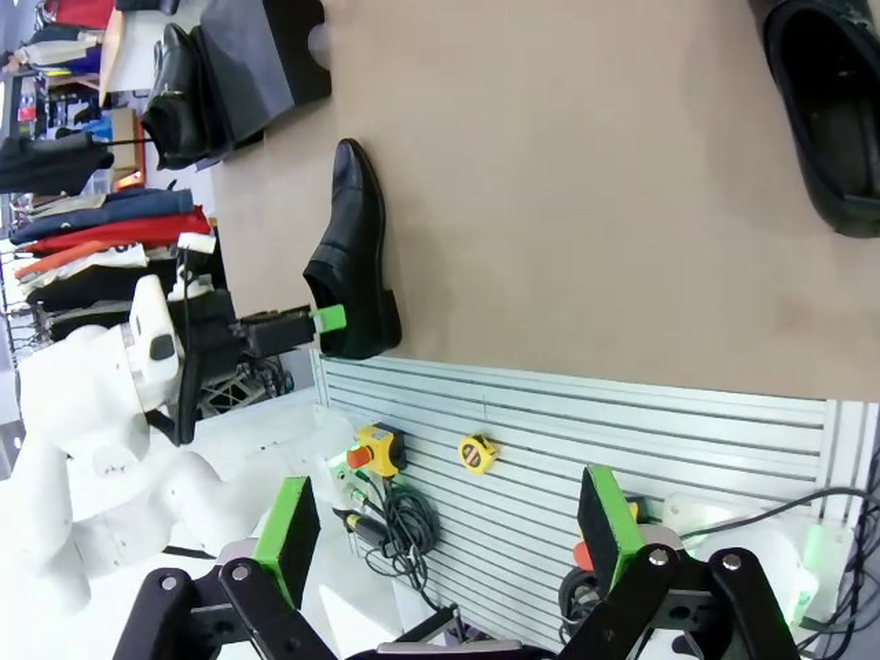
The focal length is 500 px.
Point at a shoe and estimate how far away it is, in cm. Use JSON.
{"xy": [344, 271], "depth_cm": 56.1}
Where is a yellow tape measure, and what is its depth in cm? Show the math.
Position in the image: (477, 453)
Endpoints: (462, 439), (489, 466)
Size in the image = √((489 - 462)² + (466 - 439)²) = 38 px
Actual size ≈ 6.1 cm
Depth = focal length · actual size / size in the image = 500 · 6.1 / 38 = 80.3 cm
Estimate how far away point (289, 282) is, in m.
0.822
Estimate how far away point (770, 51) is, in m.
0.196
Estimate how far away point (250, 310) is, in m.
0.971
